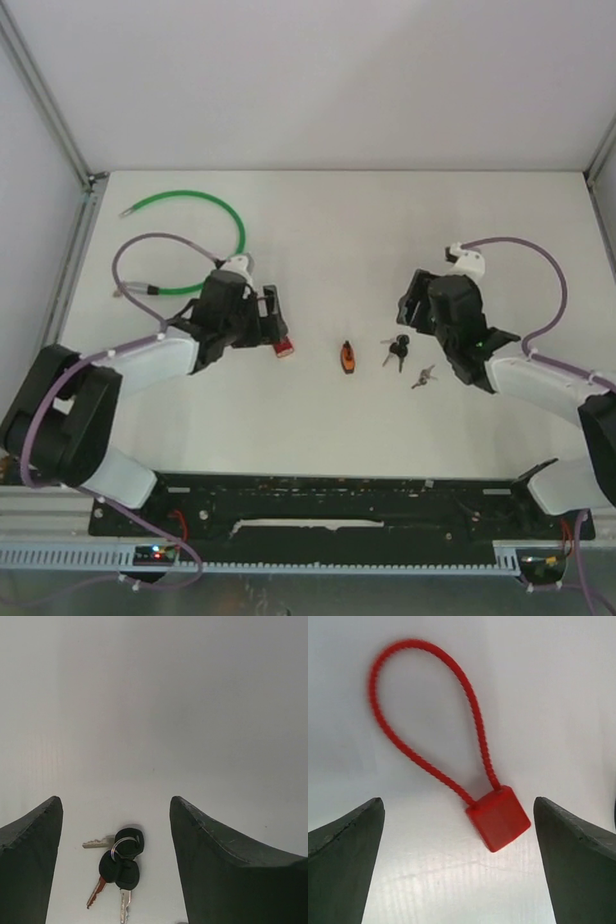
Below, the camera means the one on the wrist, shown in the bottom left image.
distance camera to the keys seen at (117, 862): 213 millimetres
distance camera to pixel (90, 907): 224 millimetres
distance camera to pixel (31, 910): 91 millimetres
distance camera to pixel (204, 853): 92 millimetres
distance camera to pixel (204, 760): 224 millimetres
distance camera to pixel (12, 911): 75 millimetres
